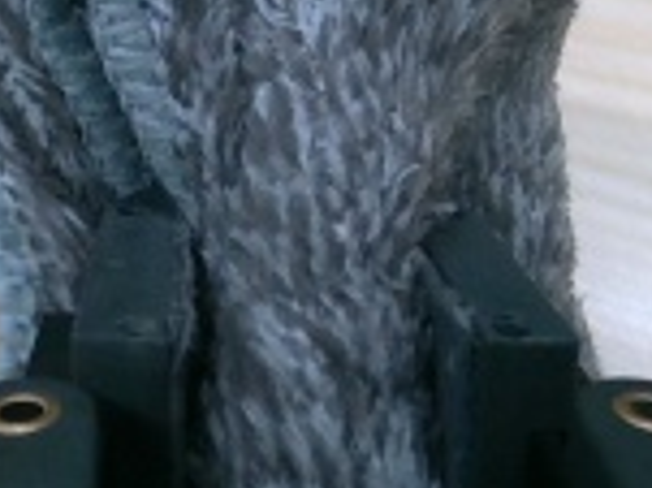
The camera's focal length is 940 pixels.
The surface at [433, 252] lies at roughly 3 in from the camera.
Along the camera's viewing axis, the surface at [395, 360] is 3 in out.
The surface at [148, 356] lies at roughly 3 in from the camera.
